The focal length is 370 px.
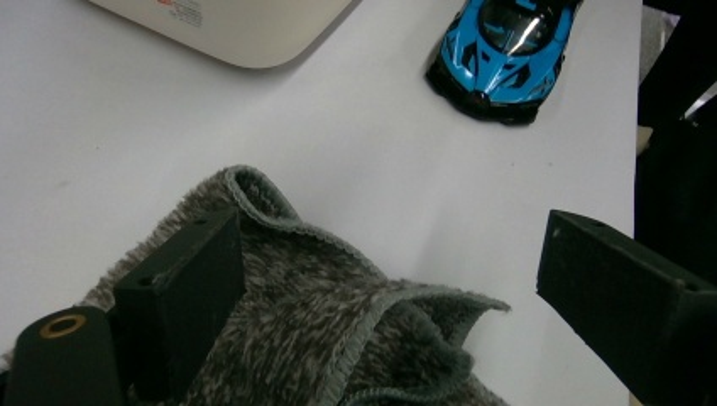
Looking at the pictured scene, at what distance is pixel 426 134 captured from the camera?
7.80 inches

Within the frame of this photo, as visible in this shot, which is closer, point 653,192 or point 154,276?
point 154,276

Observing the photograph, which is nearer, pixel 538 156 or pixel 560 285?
pixel 560 285

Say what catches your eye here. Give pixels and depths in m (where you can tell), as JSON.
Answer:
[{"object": "car", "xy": [504, 51], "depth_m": 0.203}, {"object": "cloth", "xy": [296, 330], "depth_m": 0.105}, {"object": "bin", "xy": [246, 29]}]

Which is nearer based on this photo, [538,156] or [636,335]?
[636,335]

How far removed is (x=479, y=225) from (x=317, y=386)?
112 millimetres

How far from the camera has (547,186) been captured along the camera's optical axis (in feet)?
0.624

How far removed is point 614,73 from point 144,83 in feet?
0.939

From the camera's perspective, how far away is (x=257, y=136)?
0.611 ft

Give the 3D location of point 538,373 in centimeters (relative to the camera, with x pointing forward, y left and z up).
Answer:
(14.7, -7.2, -6.8)

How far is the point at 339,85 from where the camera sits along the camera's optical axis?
20.8 cm

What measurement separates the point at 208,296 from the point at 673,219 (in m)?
0.319

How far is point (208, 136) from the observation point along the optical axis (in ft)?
0.601

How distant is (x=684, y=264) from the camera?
0.242 metres

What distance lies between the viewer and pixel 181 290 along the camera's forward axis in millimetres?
67

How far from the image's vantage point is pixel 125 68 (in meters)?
0.198

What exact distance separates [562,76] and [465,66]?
7.7 cm

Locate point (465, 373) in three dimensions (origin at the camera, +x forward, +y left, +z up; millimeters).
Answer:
(107, -31, -50)
